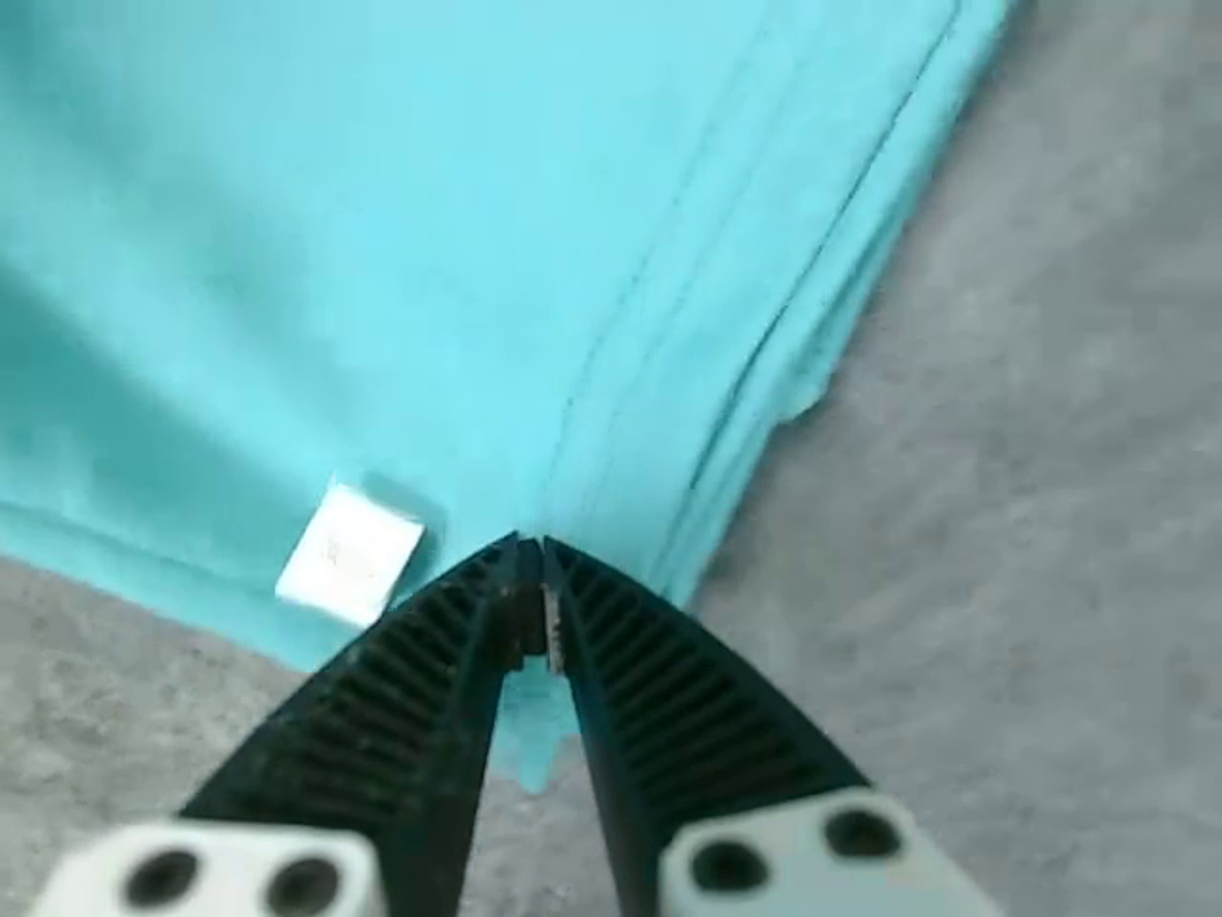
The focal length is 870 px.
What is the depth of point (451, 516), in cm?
14.7
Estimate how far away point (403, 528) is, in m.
0.146
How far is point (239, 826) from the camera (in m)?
0.078
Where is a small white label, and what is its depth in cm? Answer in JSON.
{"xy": [350, 554], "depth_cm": 14.7}
